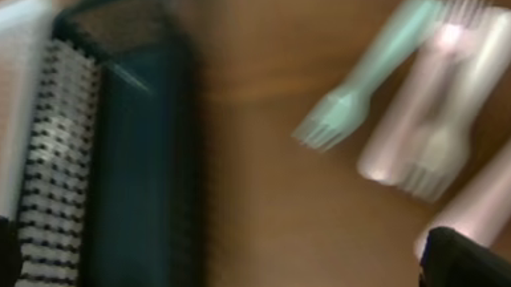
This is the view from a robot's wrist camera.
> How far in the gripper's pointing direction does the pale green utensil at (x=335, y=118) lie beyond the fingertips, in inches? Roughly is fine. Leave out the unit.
9
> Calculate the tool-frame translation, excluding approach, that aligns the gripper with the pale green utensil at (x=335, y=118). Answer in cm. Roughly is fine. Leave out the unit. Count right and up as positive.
[9, -8]
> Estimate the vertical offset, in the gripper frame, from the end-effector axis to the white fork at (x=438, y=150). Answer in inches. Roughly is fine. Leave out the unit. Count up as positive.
-3
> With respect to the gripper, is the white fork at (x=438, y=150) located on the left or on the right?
right
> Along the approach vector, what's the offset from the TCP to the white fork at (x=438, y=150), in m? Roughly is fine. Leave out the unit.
0.18
